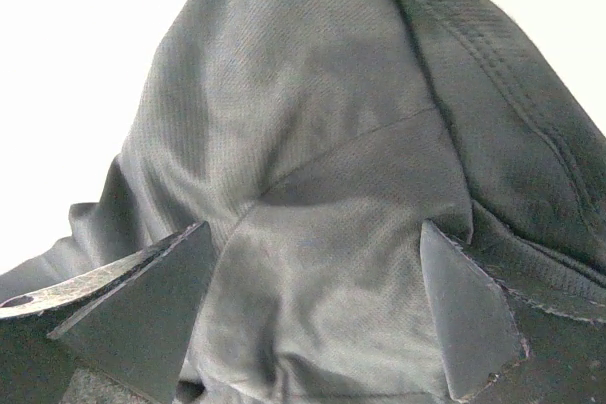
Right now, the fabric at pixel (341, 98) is 2.0in from the gripper tips.
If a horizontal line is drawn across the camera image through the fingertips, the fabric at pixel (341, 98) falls above it.
